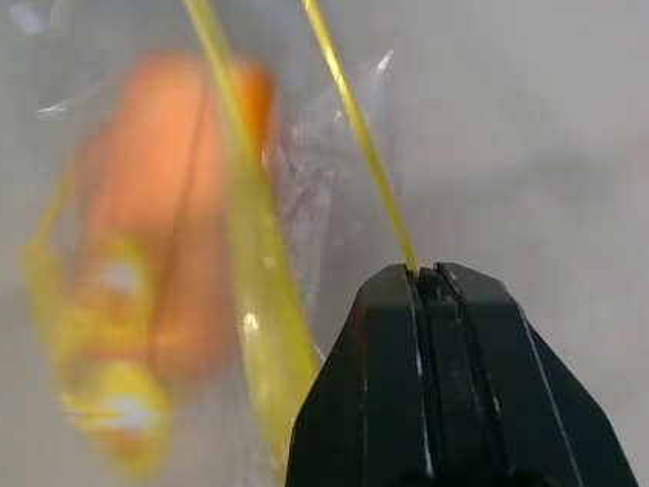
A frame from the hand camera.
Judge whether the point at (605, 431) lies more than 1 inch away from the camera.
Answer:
yes
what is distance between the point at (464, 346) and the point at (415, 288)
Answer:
approx. 1.5 centimeters
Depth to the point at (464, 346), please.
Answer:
approx. 6.9 centimeters
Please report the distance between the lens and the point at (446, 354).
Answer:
approx. 6.8 centimeters
